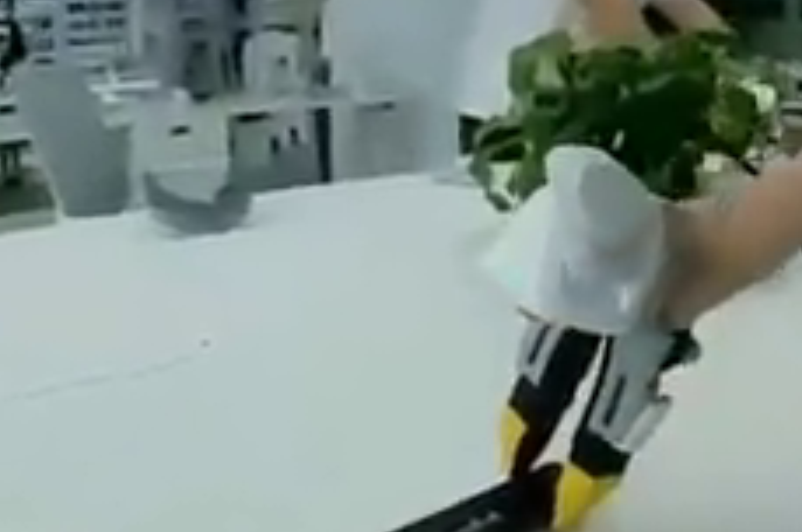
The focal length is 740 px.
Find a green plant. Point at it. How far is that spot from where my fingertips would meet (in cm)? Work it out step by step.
Where the fingertips would meet: pixel (482, 503), depth: about 12.4 cm
Green plant: pixel (663, 106), depth: about 82.5 cm
Forward = object depth - fingertip depth = 82.5 - 12.4 = 70.1 cm
Right of the fingertips: about 19.3 cm
Down from the fingertips: about -17.9 cm
Distance = sqrt(forward^2 + right^2 + down^2) = sqrt(70.1^2 + 19.3^2 + (-17.9)^2) = 74.9 cm
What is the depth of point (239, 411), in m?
0.506
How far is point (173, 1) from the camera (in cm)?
451.6
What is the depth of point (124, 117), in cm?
249.9
